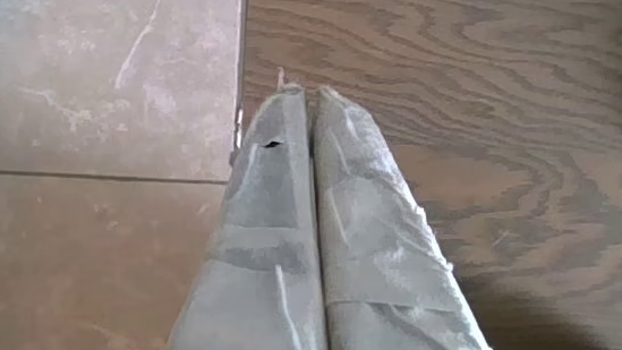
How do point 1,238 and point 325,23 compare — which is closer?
point 1,238

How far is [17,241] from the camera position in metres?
0.58

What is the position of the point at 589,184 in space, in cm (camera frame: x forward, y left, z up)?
(64.2, -23.1, -0.7)

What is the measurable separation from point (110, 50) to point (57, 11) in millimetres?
56

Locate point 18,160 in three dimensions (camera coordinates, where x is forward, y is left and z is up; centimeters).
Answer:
(58.5, 23.8, 1.2)

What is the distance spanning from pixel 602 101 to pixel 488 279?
0.18 meters

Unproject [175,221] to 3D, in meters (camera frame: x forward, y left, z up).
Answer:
(0.597, 0.110, -0.038)

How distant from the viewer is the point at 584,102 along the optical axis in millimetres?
646

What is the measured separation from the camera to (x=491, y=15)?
0.64m

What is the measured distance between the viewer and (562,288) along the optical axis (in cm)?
63.4

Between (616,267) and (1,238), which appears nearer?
(1,238)

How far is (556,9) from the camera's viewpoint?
25.50 inches

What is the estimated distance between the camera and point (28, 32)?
59.4cm

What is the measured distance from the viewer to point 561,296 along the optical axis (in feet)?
2.08

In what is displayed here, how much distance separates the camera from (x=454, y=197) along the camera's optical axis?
2.063 ft

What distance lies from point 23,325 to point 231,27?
296mm

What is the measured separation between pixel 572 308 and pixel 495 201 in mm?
107

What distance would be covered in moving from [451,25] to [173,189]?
271 millimetres

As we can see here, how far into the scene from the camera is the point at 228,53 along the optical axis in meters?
0.61

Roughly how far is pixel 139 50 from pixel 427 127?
24.8 cm
